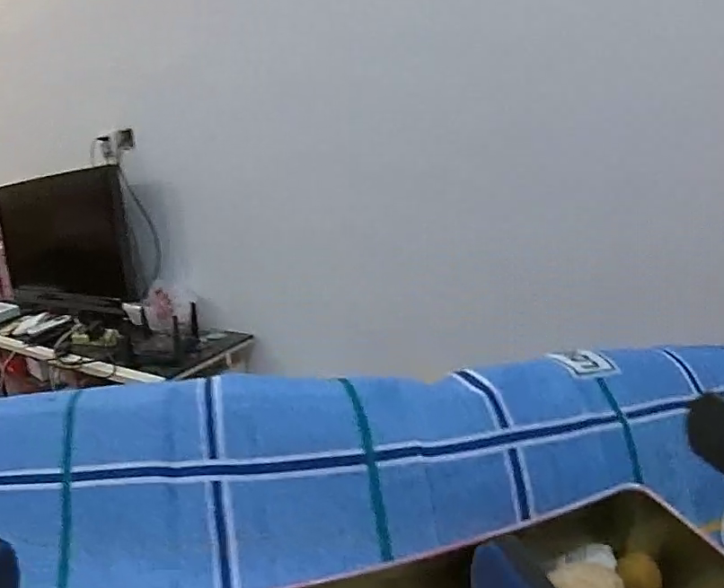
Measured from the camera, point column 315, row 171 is 53.2 in away.
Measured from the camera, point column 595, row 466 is 10.7 in away.
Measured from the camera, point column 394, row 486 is 10.2 in away.
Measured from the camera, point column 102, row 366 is 52.6 in away.
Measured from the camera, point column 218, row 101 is 56.1 in away.
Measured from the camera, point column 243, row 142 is 55.9 in away.
